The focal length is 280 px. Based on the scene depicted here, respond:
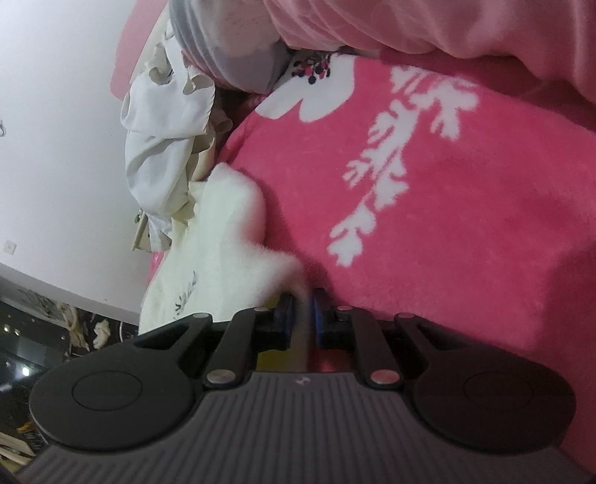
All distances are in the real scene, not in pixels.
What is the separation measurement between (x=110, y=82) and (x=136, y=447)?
5.072 ft

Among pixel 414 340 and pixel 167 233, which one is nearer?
pixel 414 340

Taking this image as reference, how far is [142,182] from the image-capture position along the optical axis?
1.300ft

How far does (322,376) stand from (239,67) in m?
0.320

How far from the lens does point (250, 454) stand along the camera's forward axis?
1.49 inches

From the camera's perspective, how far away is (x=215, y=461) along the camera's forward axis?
35mm

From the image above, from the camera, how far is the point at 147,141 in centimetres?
37.7

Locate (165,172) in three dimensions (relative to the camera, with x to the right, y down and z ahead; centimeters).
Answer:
(-21.6, -11.2, 38.7)

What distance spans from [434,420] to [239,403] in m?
0.041

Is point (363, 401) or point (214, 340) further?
point (214, 340)

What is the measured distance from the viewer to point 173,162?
0.380 m

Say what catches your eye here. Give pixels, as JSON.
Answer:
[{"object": "snowflake-patterned blanket", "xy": [466, 231]}]

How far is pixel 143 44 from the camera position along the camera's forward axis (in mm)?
875

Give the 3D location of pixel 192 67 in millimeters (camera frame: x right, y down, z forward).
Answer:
(-126, -201, 254)

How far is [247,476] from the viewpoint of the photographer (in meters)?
0.033

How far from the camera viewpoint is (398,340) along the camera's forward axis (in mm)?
83

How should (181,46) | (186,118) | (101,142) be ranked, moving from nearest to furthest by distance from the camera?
1. (181,46)
2. (186,118)
3. (101,142)

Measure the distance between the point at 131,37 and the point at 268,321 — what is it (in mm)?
1459
